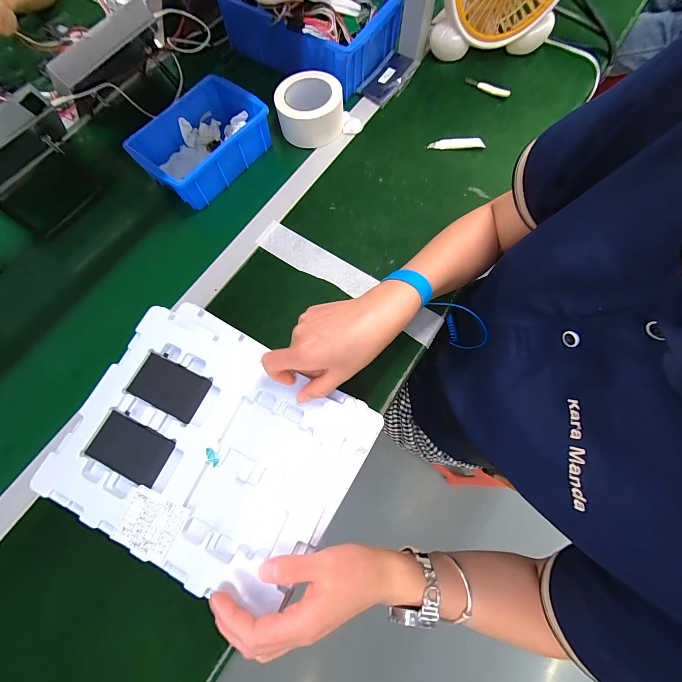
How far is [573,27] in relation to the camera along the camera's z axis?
22.04 inches

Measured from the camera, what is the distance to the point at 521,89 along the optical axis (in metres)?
0.540

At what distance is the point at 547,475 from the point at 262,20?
73.8cm

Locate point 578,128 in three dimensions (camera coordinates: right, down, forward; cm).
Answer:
(18.2, -16.4, 22.6)

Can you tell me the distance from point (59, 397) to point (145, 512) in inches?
15.11

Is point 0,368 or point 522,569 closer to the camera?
point 522,569

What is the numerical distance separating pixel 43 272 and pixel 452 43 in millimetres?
827

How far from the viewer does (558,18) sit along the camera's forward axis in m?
0.540

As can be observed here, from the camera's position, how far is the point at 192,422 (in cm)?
30.9

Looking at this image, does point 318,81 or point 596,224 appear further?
point 318,81

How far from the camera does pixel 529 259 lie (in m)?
0.251

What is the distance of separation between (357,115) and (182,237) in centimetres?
37.8

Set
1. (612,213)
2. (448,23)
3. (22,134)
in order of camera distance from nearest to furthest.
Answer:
(612,213), (22,134), (448,23)

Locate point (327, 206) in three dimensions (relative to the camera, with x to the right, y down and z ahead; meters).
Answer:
(-0.022, -0.218, 0.478)

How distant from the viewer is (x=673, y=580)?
153mm

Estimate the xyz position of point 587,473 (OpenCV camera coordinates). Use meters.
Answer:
(0.164, 0.088, 0.195)

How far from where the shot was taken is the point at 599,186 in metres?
0.200

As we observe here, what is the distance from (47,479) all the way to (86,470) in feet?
0.121

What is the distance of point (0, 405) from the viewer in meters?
0.455

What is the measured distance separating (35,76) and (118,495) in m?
0.799

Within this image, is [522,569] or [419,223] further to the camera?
[419,223]

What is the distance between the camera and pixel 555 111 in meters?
0.527

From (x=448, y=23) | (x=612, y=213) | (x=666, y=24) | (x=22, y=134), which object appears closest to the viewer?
(x=612, y=213)
